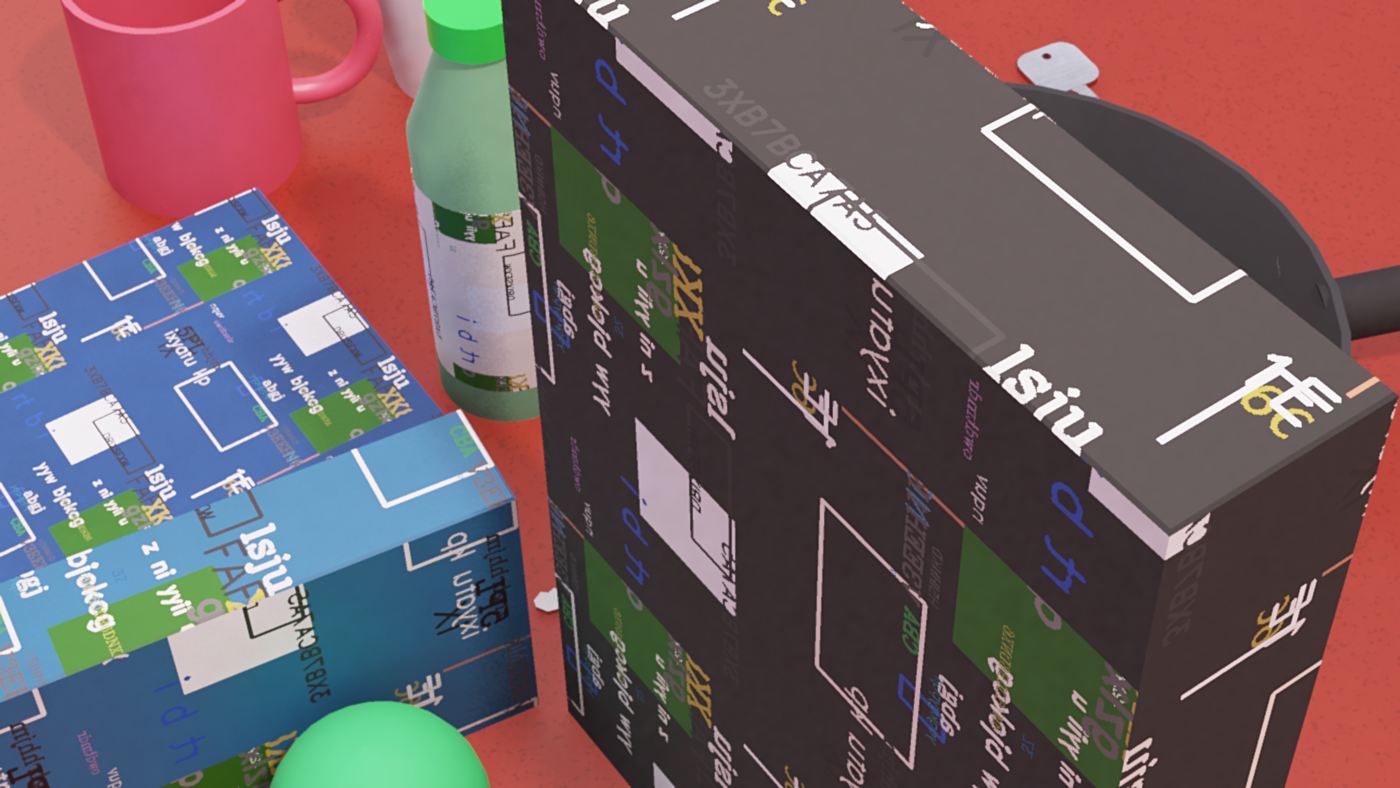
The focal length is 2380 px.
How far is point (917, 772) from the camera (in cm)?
52.6
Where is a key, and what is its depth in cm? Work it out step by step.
Pixel: (1059, 69)
Edge pixels: (1020, 58), (1098, 73)
Apparent span = sqrt((1098 - 1020)^2 + (73 - 58)^2) = 79 px
Actual span ≈ 3.1 cm
Depth = focal length * actual span / apparent span = 2380 * 3.1 / 79 = 93.4 cm
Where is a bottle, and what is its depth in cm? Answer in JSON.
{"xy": [472, 214], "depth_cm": 74.1}
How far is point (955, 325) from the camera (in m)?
0.429
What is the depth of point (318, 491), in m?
0.660
